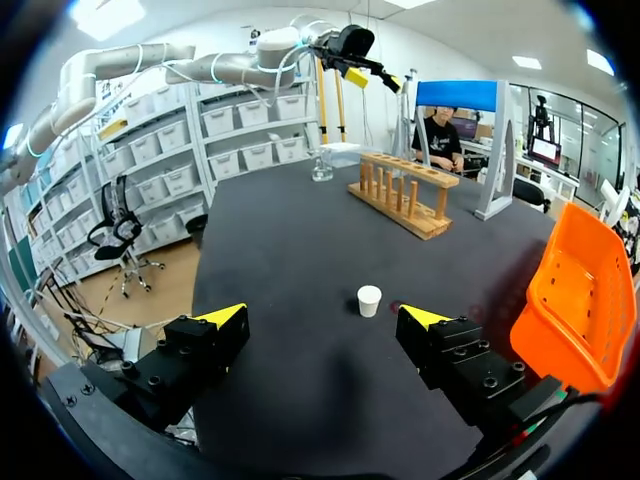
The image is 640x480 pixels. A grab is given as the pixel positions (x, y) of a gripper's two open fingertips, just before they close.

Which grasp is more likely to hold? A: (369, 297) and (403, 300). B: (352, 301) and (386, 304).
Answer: B

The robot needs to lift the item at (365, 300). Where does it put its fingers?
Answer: [[347, 308], [390, 306]]

